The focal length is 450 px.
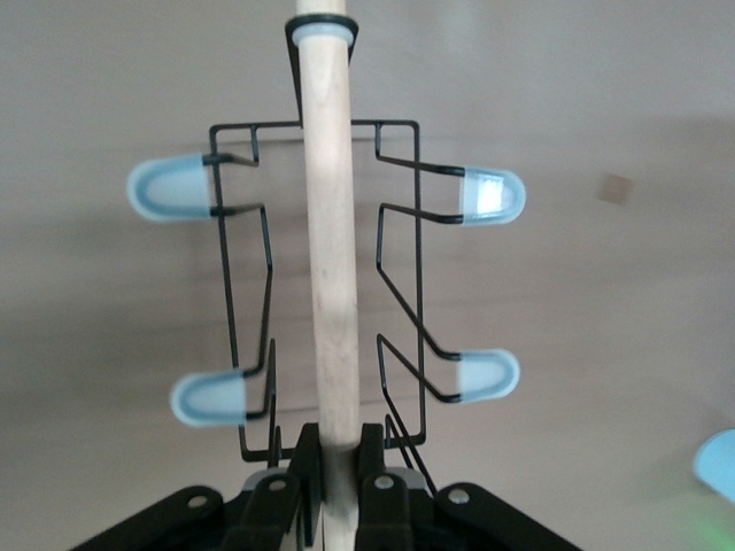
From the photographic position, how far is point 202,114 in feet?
1.08

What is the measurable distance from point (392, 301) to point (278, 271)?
0.10 m

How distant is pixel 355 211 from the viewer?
36.9 centimetres

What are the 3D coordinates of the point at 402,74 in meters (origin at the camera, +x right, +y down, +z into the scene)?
(0.024, -0.159, 0.341)

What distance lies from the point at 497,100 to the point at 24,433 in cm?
49.3

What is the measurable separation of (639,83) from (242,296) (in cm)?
37.7

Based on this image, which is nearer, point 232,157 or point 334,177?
point 334,177

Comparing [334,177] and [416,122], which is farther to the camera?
[416,122]

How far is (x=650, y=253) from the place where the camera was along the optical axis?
1.375 ft

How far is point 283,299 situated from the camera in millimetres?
383

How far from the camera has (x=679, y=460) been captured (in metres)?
0.51

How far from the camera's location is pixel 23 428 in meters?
0.39

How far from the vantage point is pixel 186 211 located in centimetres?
14.3

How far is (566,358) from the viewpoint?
442 millimetres

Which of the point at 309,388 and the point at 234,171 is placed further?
the point at 309,388

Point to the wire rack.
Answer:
(404, 195)

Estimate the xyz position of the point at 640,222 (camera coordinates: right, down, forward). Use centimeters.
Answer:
(24.8, -5.4, 40.8)

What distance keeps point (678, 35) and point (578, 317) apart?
0.25 metres
